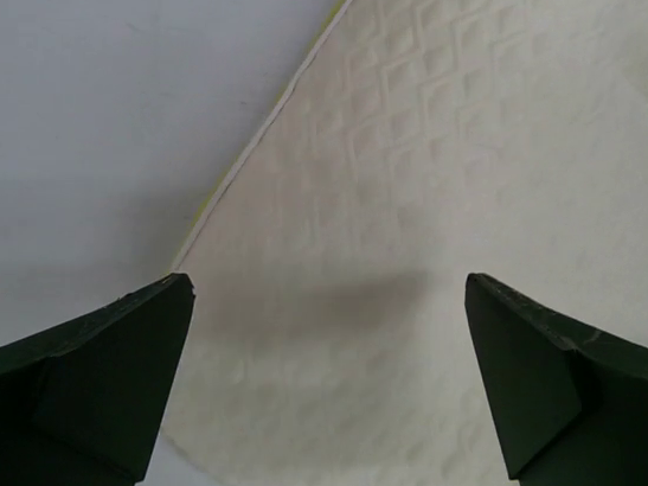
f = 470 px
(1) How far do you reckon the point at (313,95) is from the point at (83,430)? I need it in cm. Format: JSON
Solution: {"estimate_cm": 11.6}
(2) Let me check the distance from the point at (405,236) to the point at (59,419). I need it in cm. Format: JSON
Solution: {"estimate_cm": 11.7}
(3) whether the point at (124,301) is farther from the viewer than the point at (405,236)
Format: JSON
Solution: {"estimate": false}
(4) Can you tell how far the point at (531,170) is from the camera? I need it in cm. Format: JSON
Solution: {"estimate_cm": 17.3}
